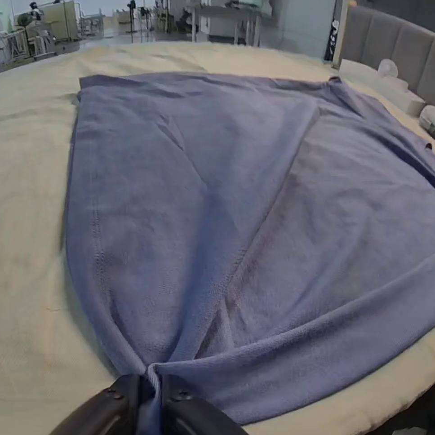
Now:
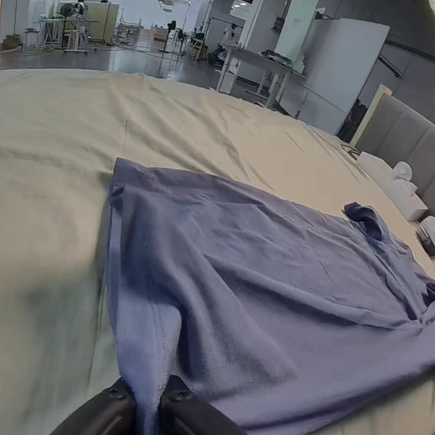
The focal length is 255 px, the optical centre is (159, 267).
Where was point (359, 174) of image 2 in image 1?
[345, 80]
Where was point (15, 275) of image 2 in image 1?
out of view
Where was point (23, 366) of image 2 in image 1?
[2, 245]
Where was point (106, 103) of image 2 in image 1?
[75, 69]
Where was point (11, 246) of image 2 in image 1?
out of view
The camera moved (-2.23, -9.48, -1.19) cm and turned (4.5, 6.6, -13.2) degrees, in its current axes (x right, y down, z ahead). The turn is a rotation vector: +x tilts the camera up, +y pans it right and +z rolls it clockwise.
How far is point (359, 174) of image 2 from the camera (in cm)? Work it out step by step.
Same point in image 1: (345, 80)
Lens distortion: too large to triangulate
Estimated depth: about 64.0 cm
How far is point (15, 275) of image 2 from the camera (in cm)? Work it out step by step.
Same point in image 1: out of view, so can't triangulate
Estimated depth: about 18.7 cm
